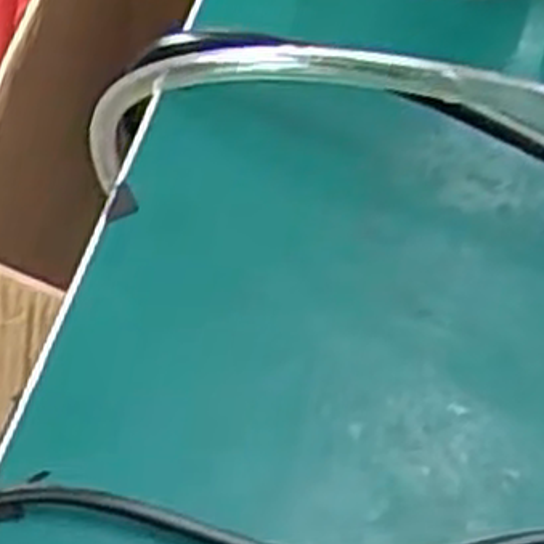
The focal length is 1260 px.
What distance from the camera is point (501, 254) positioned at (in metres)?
0.275

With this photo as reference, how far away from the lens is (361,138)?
28.0 centimetres

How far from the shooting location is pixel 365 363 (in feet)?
0.899

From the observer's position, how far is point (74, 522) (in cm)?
22.5

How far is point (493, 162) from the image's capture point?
0.280 meters

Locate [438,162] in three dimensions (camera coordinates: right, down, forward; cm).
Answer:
(3.6, -2.4, 28.0)

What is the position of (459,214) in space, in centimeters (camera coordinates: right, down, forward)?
(4.1, -1.3, 28.0)

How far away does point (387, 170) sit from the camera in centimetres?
28.1

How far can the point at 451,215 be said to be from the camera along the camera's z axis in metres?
0.280

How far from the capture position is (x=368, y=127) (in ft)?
0.914

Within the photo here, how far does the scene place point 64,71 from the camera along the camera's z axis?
0.937 metres

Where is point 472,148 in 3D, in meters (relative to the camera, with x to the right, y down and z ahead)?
(0.044, -0.027, 0.280)
